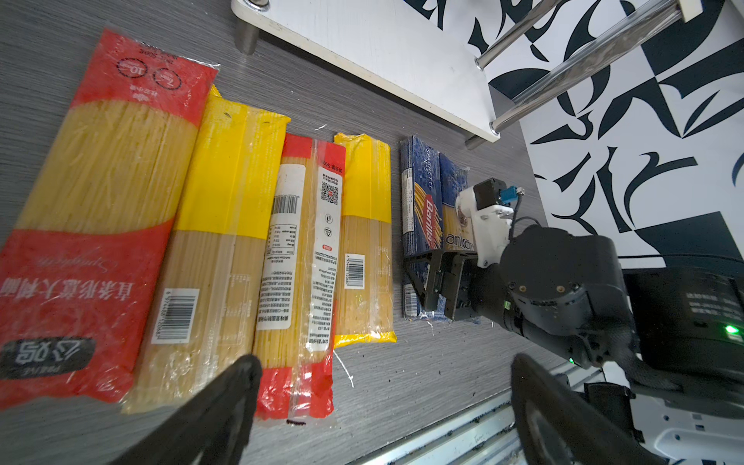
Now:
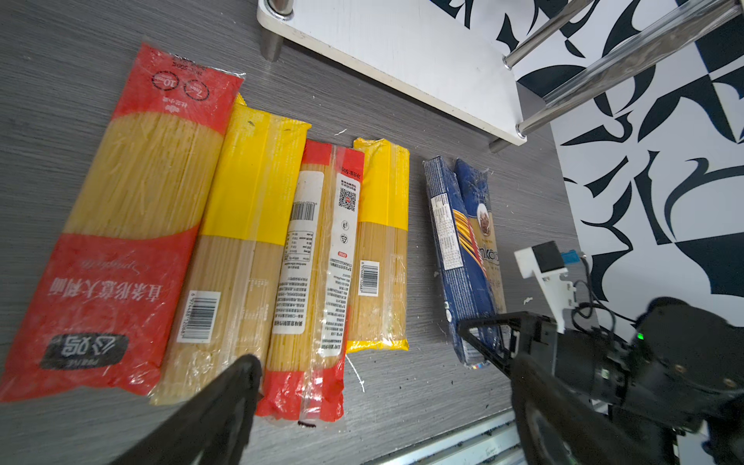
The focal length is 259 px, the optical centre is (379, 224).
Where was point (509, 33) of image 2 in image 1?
[480, 37]
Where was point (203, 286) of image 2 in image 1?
[179, 283]
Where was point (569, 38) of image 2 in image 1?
[533, 43]
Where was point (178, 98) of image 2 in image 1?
[146, 86]
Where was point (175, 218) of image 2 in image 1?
[146, 212]
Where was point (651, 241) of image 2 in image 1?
[614, 230]
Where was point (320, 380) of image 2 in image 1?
[308, 375]
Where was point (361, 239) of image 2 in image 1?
[345, 232]
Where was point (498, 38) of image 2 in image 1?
[469, 42]
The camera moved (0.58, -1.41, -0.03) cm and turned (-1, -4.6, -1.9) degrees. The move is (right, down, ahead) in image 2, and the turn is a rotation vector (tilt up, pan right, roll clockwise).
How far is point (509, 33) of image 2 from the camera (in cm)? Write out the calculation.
Same point in image 1: (480, 37)
Lens distortion: small, but non-square pixels can throw off triangulation
Depth by eye ≈ 64.6 cm
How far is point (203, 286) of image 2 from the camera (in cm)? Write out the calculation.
Same point in image 1: (179, 283)
Lens distortion: small
Without the rotation = (179, 283) rotated by (1, 4.6, 1.9) degrees = (209, 269)
Parallax in y = 269 − 286 = -17 px
Pixels from centre = 269 − 224 = 45 px
Depth = (focal length × move down − pixels from centre × move ahead) / parallax = (259 × (-1.41) − 45 × (-0.03)) / (-17) = (-365.19 − (-1.35)) / (-17) = -363.84 / (-17) = 21.4 cm
